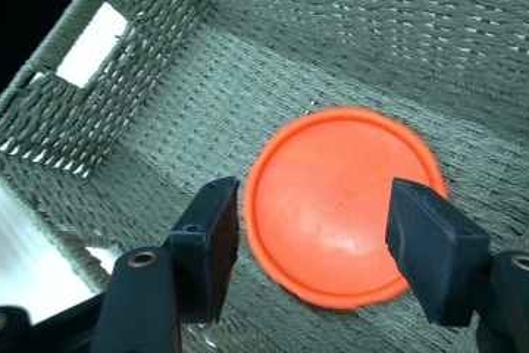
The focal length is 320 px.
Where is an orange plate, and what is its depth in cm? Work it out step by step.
Position in the image: (328, 165)
Edges: (300, 298), (378, 114)
Size in pixels = sqrt((378 - 300)^2 + (298 - 114)^2) = 200 px
Actual size: about 14.9 cm
Distance = focal length * actual size / size in pixels = 320 * 14.9 / 200 = 23.8 cm
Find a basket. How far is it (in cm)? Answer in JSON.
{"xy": [103, 150], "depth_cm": 35.4}
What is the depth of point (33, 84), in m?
0.272
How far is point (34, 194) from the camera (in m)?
0.237
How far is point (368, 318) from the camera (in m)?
0.227
